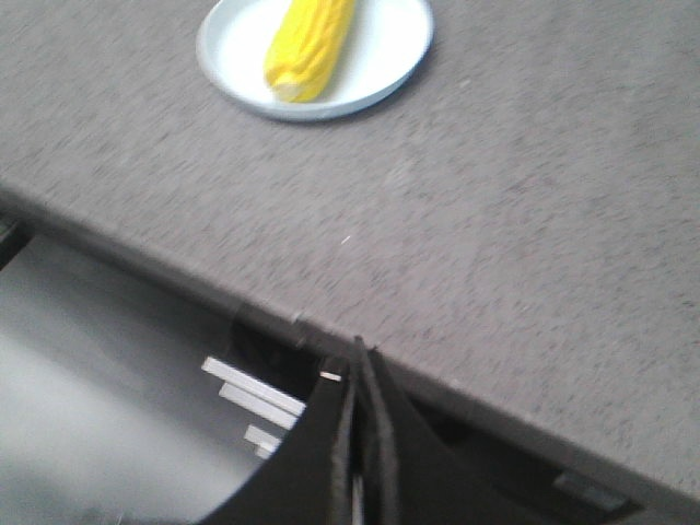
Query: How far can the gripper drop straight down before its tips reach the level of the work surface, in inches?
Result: The tips are 6.8 in up.
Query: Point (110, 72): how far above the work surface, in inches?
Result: It's 0.0 in up.
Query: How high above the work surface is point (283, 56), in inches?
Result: It's 1.7 in up.
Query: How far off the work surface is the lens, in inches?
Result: It's 11.3 in up.
